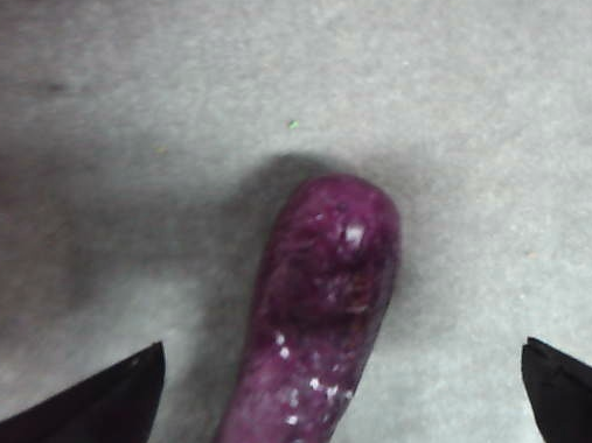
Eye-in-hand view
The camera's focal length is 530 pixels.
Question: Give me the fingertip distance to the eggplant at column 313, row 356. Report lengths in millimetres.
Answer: 16

